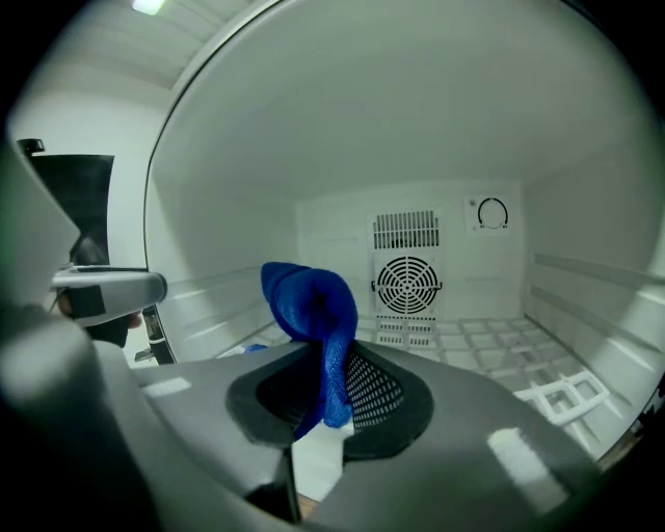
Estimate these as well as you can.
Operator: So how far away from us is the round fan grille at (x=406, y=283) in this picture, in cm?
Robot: 19.7 centimeters.
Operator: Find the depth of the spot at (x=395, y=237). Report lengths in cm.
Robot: 20.8 centimeters.
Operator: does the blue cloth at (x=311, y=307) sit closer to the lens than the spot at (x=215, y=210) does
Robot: Yes.
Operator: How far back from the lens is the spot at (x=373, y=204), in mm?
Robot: 211 millimeters.
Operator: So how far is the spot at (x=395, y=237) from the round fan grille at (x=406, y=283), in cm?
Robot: 6.4 centimeters.
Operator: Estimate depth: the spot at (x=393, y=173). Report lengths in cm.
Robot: 16.7 centimeters.
